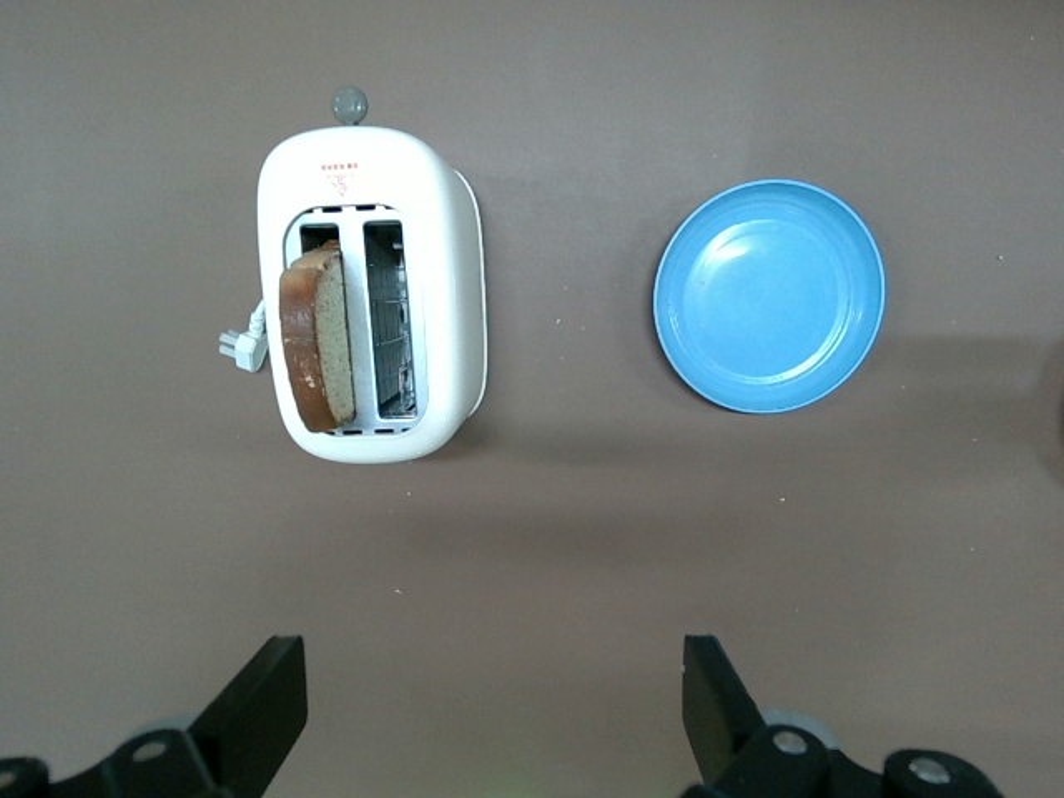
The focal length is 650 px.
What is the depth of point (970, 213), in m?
0.557
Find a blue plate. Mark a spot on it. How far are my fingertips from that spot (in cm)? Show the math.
Where the fingertips would meet: pixel (497, 649), depth ≈ 16.4 cm
Blue plate: pixel (768, 295), depth ≈ 56.5 cm
Forward = object depth − fingertip depth = 56.5 − 16.4 = 40.1 cm
Right of the fingertips ≈ 21.4 cm
Down from the fingertips ≈ -16.0 cm
Straight-line distance = √(forward² + right² + down²) = √(40.1² + 21.4² + (-16.0)²) = 48.2 cm
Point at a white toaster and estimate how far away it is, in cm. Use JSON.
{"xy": [438, 268], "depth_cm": 41.8}
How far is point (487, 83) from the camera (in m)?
0.545
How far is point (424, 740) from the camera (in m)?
0.661
